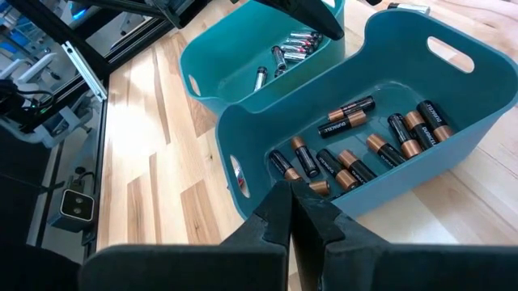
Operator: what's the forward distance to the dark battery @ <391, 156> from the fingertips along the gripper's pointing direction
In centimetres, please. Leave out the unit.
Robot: 11.8
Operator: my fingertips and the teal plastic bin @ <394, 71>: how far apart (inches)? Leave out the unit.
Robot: 9.0
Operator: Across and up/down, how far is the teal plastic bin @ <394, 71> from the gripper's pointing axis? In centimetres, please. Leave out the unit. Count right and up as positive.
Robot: [12.7, 3.4]
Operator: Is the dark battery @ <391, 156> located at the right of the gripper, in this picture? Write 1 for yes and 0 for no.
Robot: 1
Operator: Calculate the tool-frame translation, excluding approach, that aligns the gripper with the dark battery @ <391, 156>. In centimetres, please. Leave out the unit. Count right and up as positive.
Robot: [10.4, -3.3]
